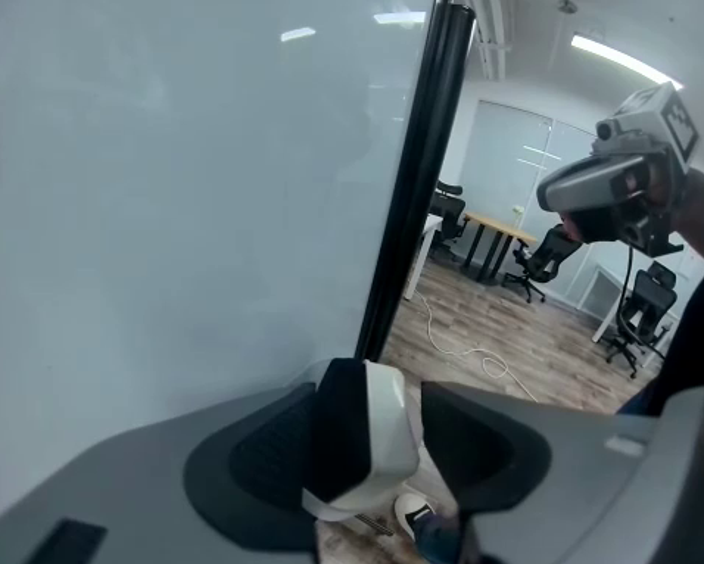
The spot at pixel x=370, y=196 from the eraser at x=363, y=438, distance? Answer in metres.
0.108 metres
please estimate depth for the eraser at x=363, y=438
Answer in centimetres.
8.1 centimetres
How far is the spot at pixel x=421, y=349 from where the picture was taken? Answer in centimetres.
148.8 centimetres
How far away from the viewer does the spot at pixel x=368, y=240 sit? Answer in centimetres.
12.1 centimetres
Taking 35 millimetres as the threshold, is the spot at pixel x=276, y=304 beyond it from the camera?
yes
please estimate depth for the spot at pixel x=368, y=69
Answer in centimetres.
6.1 centimetres
